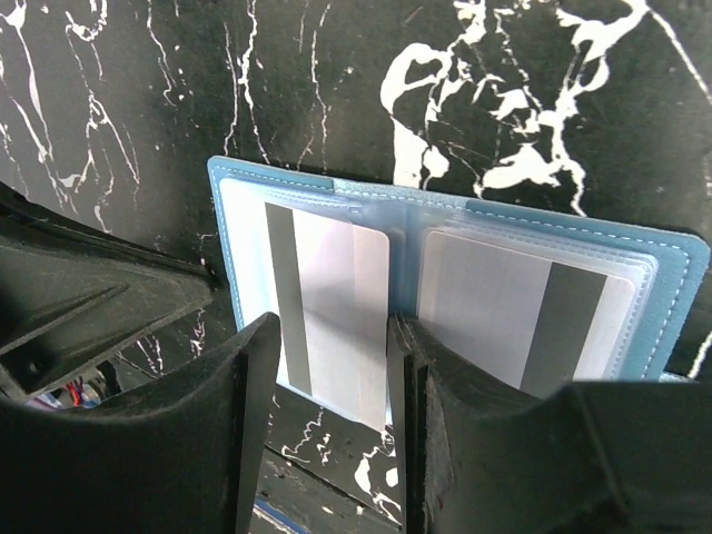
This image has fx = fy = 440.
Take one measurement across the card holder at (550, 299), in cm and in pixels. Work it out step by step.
True span: about 15.8 cm
Edge pixels: (230, 281), (668, 353)
Apparent span = sqrt((668 - 230)^2 + (353 - 281)^2) = 444 px
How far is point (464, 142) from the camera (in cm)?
11.8
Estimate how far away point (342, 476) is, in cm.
22.7
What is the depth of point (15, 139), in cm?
23.5
